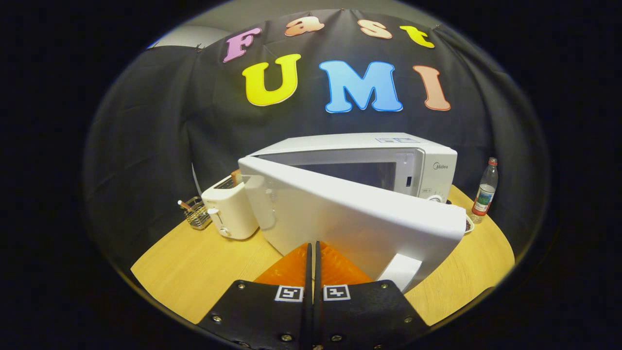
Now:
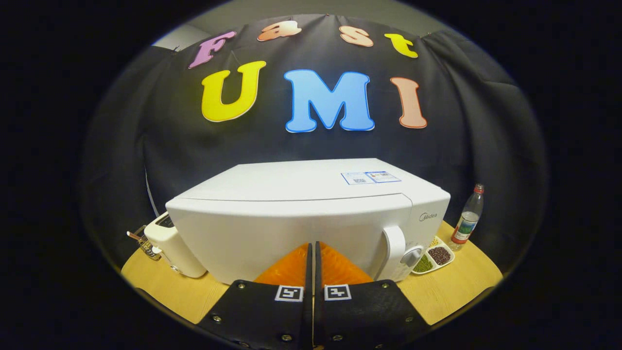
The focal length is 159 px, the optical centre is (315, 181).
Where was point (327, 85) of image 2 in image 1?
[357, 73]
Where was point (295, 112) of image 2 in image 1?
[332, 96]
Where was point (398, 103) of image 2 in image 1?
[422, 88]
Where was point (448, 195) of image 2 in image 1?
[456, 152]
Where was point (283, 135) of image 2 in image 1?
[323, 116]
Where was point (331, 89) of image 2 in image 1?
[362, 77]
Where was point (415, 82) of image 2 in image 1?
[435, 69]
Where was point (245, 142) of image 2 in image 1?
[290, 122]
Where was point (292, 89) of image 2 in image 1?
[328, 77]
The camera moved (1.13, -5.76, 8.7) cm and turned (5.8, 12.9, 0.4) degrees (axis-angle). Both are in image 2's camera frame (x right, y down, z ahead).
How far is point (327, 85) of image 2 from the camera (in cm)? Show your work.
Match in image 1: (357, 73)
Lens distortion: too large to triangulate
Estimated depth ≈ 50.5 cm
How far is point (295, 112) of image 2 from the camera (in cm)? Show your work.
Match in image 1: (332, 96)
Lens distortion: too large to triangulate
Estimated depth ≈ 53.7 cm
